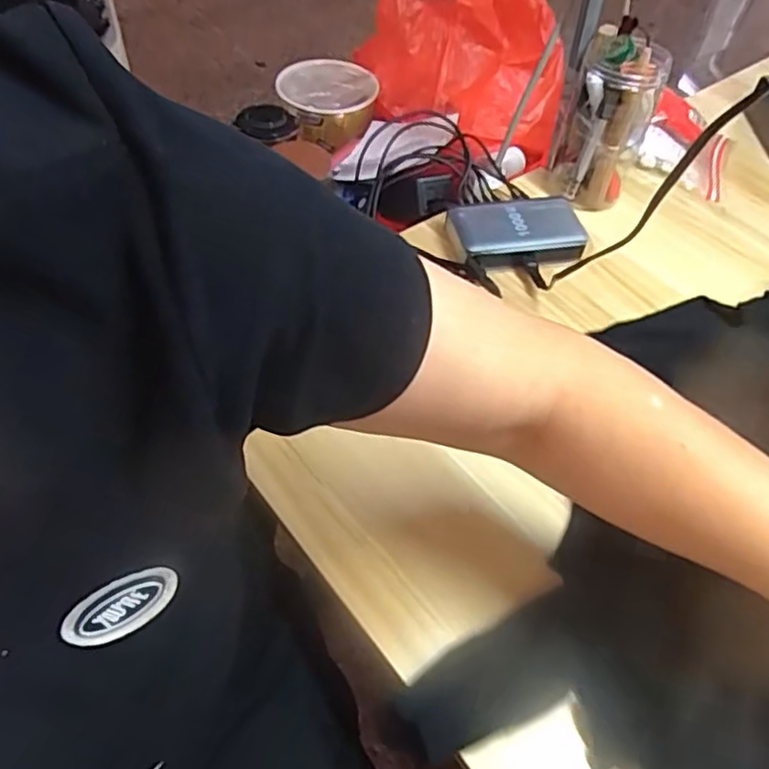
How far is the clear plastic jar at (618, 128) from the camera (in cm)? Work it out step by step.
Opposite edges: (641, 30), (574, 203)
True size ~ 19.4 cm
Apparent size = sqrt((641 - 574)**2 + (203 - 30)**2) = 186 px
Focal length ~ 670 px
Depth = focal length * true size / apparent size = 670 * 19.4 / 186 = 69.9 cm
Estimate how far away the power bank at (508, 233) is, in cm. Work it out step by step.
Opposite edges: (448, 239), (584, 227)
True size ~ 13.4 cm
Apparent size = sqrt((584 - 448)**2 + (239 - 227)**2) = 137 px
Depth = focal length * true size / apparent size = 670 * 13.4 / 137 = 65.5 cm
